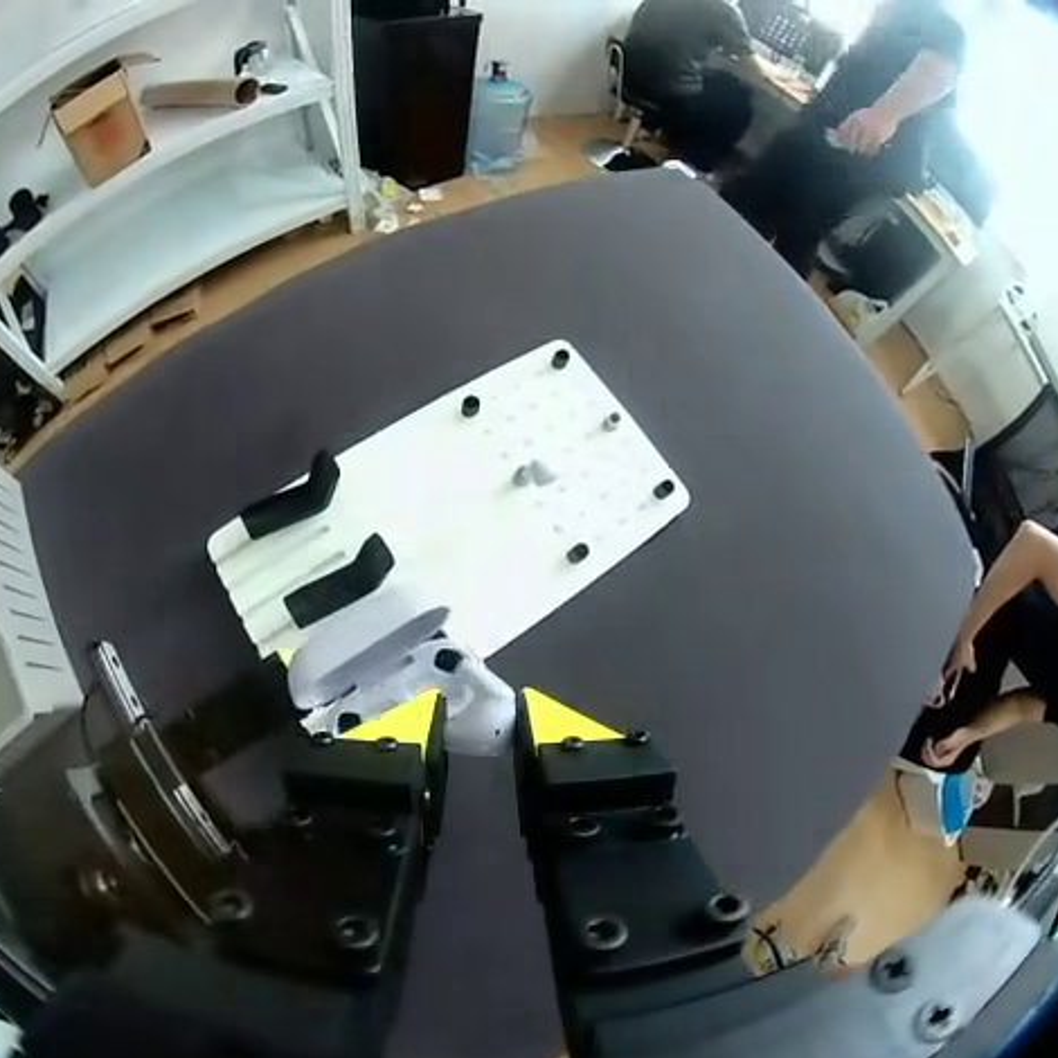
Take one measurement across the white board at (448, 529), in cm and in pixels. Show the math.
Physical span ≈ 15.9 cm
Edge pixels: (387, 429), (514, 638)
Span in the image = √((514 − 387)² + (638 − 429)²) = 245 px
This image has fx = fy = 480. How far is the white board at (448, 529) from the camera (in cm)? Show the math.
Depth = focal length × physical span ÷ span in the image = 480 × 15.9 ÷ 245 = 31.2 cm
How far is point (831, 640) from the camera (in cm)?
31.3
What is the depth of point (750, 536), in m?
0.327
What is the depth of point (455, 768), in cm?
25.9
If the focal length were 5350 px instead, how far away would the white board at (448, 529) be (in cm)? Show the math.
Depth = focal length × physical span ÷ span in the image = 5350 × 15.9 ÷ 245 = 347.2 cm
